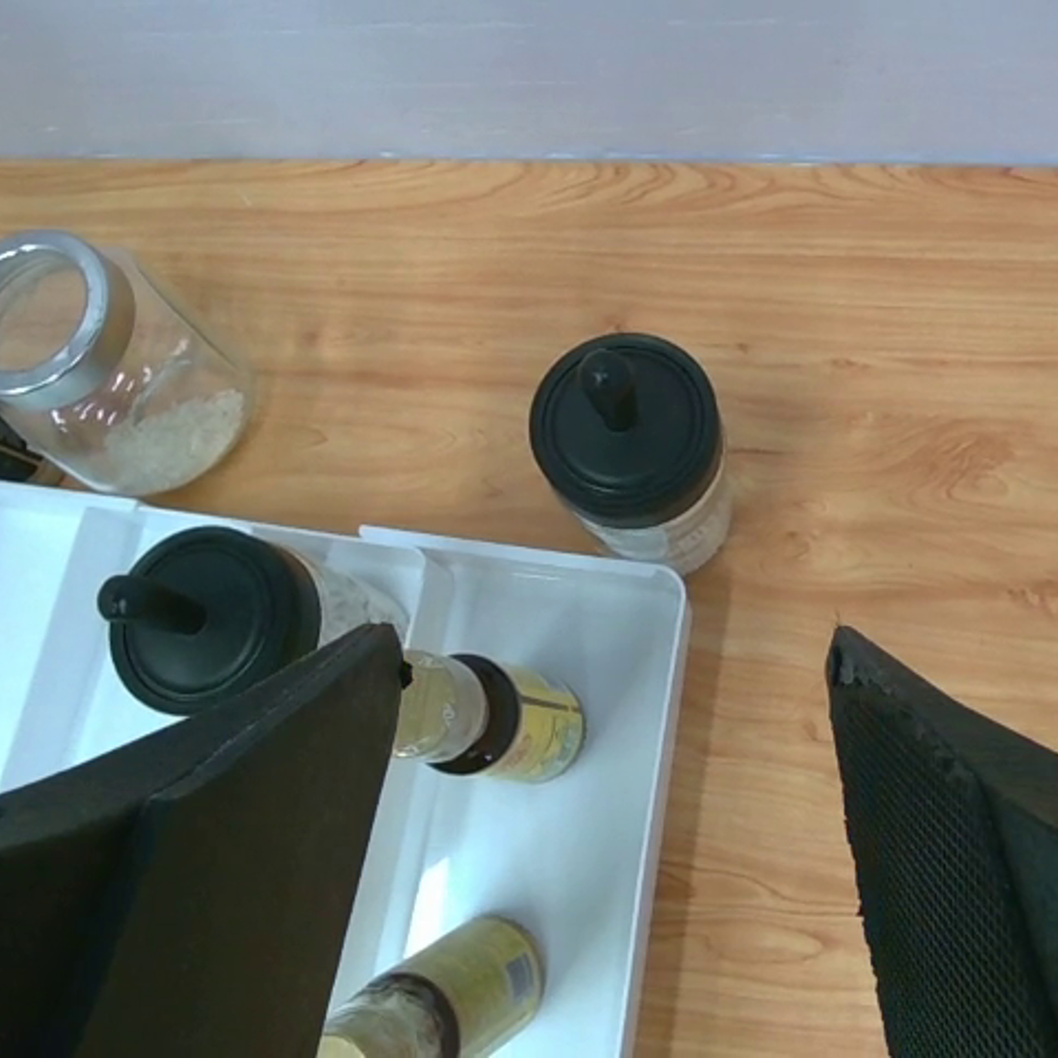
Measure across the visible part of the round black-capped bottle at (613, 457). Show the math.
Real size ≈ 5.9 cm
Edges: (540, 466), (722, 445)
Apparent size = √((722 − 540)² + (466 − 445)²) = 183 px
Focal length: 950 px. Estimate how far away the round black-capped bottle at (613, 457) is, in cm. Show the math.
Depth = focal length × real size ÷ apparent size = 950 × 5.9 ÷ 183 = 30.6 cm
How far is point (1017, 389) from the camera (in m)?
0.40
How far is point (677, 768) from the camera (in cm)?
38.1
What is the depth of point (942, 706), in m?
0.10
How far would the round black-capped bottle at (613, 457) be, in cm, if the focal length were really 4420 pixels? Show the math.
Depth = focal length × real size ÷ apparent size = 4420 × 5.9 ÷ 183 = 142.5 cm
